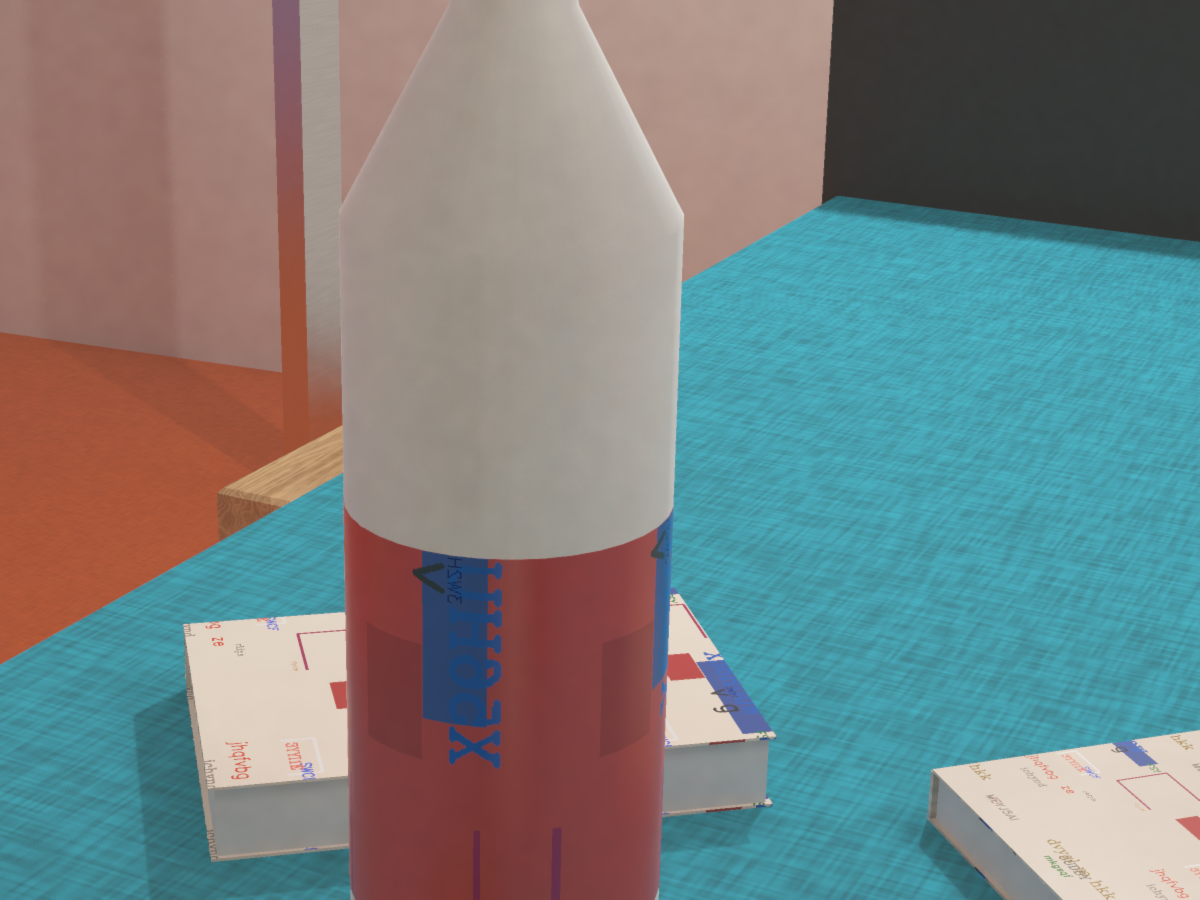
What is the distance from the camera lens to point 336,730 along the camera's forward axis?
0.732m

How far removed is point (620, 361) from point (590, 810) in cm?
12.3

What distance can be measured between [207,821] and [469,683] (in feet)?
0.674

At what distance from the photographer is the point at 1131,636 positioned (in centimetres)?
88.4

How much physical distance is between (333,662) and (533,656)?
0.244 metres

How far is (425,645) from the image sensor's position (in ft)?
1.818

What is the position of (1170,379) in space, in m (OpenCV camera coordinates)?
(0.317, -0.039, 1.212)

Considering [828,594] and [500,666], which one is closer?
[500,666]

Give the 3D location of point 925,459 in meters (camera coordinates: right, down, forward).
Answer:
(0.161, 0.005, 1.078)

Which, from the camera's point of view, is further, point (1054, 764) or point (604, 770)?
point (1054, 764)

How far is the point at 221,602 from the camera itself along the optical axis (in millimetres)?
894

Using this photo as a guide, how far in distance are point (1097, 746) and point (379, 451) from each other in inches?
12.63

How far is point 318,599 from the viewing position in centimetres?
90.0

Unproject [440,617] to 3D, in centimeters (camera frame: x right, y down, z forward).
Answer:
(-4.0, 4.2, 55.0)

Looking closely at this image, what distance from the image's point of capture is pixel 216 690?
758 millimetres

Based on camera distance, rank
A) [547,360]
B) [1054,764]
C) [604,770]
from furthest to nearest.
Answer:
[1054,764] → [604,770] → [547,360]

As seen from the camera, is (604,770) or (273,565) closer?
(604,770)

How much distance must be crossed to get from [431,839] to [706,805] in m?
0.186

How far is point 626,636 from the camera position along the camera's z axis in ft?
1.848

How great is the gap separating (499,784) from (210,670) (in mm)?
238

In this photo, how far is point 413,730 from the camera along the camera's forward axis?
1.852 feet

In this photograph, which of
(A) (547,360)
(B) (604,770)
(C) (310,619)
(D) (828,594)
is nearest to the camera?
(A) (547,360)

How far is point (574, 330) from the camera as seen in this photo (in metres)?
0.525
